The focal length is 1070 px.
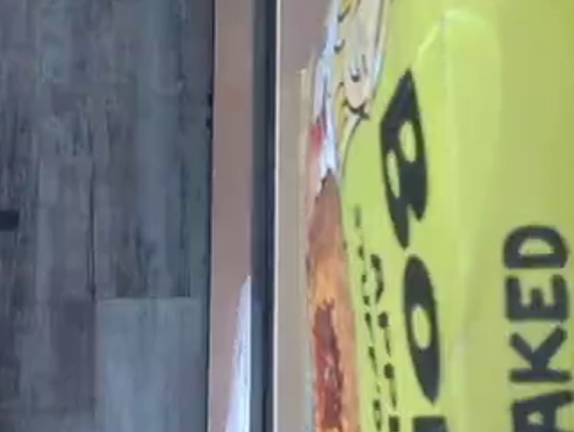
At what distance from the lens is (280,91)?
0.277 m

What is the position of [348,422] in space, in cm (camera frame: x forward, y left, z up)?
(18.9, -1.1, -3.6)

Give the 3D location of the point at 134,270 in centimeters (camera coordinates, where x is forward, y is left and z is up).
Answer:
(98.6, 13.9, -4.9)

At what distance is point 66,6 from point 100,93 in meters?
0.090

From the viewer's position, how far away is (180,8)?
1.031 meters

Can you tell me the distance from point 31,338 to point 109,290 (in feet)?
0.260

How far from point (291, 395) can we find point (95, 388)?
0.732m

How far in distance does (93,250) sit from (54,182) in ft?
0.237

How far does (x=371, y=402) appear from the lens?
0.163 meters

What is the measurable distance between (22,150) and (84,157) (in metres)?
0.056

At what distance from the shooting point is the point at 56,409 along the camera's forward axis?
95.8 cm

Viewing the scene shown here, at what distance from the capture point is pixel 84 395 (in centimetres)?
96.3

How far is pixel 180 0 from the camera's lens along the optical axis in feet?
3.386

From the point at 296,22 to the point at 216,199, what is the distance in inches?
25.98

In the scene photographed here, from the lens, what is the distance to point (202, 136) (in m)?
1.013

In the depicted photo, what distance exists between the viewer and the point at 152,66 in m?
1.018

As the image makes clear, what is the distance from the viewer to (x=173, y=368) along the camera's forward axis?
0.976 meters

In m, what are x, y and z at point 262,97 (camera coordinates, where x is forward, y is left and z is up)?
(0.305, 0.007, 0.034)
